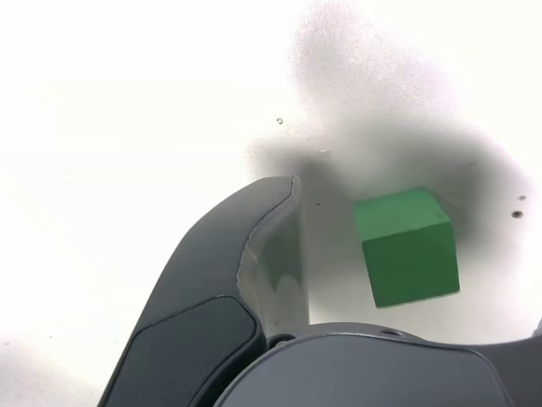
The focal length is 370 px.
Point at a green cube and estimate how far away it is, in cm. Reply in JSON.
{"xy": [405, 231], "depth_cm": 15.7}
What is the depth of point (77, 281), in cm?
22.4
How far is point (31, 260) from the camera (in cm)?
21.8
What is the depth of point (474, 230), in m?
0.201
